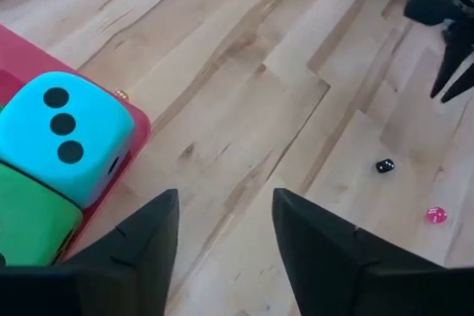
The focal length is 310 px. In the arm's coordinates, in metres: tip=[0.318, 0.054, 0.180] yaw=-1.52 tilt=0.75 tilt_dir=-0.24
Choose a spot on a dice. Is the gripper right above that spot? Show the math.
Dice: at (64, 128)
Spot straight below the gripper: (158, 239)
Error right in the picture ≈ -0.080 m
Error up in the picture ≈ 0.068 m
Picture right, in the arm's axes = (cos(yaw), sin(yaw)) = (cos(-1.52), sin(-1.52)) = (0.051, -0.999)
Picture up, in the arm's axes = (-sin(yaw), cos(yaw)) = (0.999, 0.051)
Move = error right * picture right + error up * picture up = -0.080 * (0.051, -0.999) + 0.068 * (0.999, 0.051) = (0.064, 0.083) m
Target = tip + move = (0.318, 0.054) + (0.064, 0.083) = (0.382, 0.137) m
Distance to move = sqrt(0.064^2 + 0.083^2) = 0.105 m
Lined up (within 0.02 m)? 0.105 >= 0.02, so no
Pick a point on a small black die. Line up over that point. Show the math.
Small black die: at (384, 166)
Spot straight below the gripper: (158, 239)
Error right in the picture ≈ 0.269 m
Error up in the picture ≈ 0.087 m
Picture right, in the arm's axes = (cos(yaw), sin(yaw)) = (cos(-1.52), sin(-1.52)) = (0.051, -0.999)
Picture up, in the arm's axes = (-sin(yaw), cos(yaw)) = (0.999, 0.051)
Move = error right * picture right + error up * picture up = 0.269 * (0.051, -0.999) + 0.087 * (0.999, 0.051) = (0.101, -0.264) m
Target = tip + move = (0.318, 0.054) + (0.101, -0.264) = (0.419, -0.210) m
Distance to move = sqrt(0.101^2 + (-0.264)^2) = 0.283 m
Already lined up (within 0.02 m)? 0.283 >= 0.02, so no
